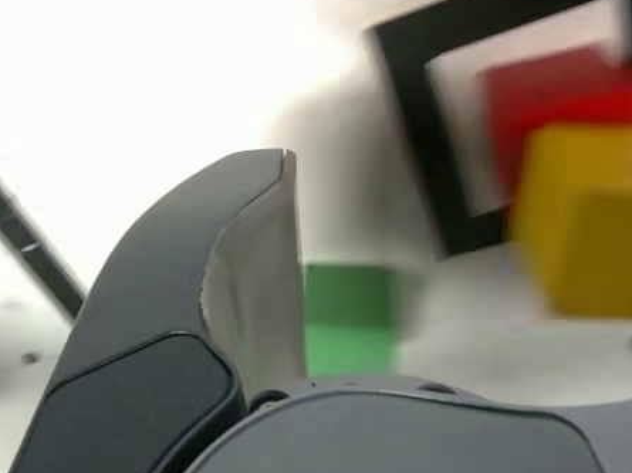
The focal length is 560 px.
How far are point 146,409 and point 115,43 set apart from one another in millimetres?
167

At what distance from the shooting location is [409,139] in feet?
0.698

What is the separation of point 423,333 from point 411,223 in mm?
65

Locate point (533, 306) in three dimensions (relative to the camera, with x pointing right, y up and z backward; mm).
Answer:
(99, -31, -259)

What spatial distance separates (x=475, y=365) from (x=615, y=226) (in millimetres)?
163

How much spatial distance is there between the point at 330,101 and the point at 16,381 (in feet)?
0.820

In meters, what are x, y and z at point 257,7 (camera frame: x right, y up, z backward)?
(-0.020, 0.079, -0.187)

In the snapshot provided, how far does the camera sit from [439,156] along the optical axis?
21.6cm

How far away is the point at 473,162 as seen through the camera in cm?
21.7

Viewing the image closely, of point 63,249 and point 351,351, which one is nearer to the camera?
point 351,351

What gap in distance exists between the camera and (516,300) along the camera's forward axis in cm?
25.7

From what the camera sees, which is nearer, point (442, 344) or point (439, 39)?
point (439, 39)

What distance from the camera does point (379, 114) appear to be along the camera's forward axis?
207 mm

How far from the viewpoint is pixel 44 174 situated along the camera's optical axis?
231 mm

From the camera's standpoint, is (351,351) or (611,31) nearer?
(611,31)

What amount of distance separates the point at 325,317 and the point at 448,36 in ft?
0.382

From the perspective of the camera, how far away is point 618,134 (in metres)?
0.156

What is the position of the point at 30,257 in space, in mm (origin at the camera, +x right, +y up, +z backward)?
(-137, -10, -259)

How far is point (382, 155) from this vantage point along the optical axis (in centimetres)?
21.8

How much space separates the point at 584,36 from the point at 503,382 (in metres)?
0.176

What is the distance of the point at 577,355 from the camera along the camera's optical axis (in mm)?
275

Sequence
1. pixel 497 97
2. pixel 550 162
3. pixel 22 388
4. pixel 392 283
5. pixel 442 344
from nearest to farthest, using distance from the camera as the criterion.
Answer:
pixel 550 162, pixel 497 97, pixel 392 283, pixel 442 344, pixel 22 388

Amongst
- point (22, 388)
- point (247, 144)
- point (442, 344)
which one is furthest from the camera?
point (22, 388)
